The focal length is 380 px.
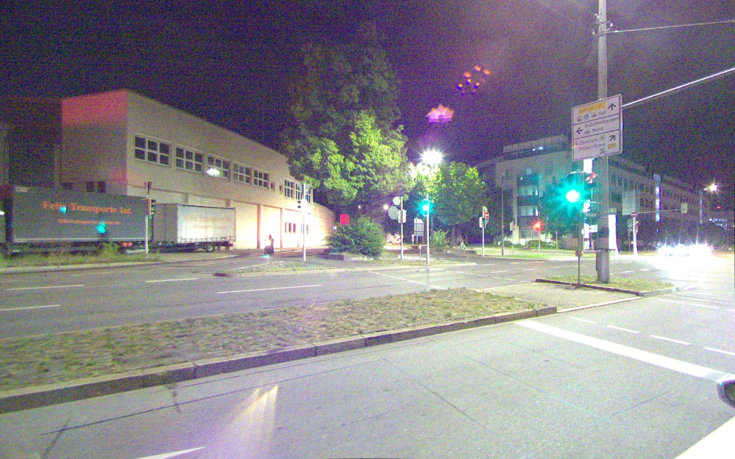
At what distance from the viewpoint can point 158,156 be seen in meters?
36.2

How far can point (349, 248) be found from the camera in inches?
958

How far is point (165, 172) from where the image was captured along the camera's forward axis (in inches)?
1208

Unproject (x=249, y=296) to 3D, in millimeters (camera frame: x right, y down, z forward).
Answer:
(-2762, 1400, 8574)

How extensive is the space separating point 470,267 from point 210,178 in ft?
89.8

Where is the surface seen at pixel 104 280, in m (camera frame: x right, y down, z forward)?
(-7.60, 1.33, 10.78)

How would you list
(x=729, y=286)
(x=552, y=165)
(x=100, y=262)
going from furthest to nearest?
(x=552, y=165), (x=100, y=262), (x=729, y=286)

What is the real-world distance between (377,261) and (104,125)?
23.2m

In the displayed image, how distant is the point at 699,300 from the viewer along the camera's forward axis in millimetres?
9150

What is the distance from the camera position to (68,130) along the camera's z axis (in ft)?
95.7

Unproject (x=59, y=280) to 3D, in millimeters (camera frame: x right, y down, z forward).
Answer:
(-8942, 1322, 10858)

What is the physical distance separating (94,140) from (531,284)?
105ft

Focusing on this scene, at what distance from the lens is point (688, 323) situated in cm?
667

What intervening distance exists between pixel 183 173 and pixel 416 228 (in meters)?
31.4

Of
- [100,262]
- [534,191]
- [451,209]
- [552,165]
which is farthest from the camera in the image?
[534,191]

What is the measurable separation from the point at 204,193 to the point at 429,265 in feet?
83.5

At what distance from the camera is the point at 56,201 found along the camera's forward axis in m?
20.9

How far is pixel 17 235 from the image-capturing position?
19430mm

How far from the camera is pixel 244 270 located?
525 inches

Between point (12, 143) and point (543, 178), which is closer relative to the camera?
point (12, 143)

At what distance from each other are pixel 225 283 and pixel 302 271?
4.14 meters

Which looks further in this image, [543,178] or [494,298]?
[543,178]
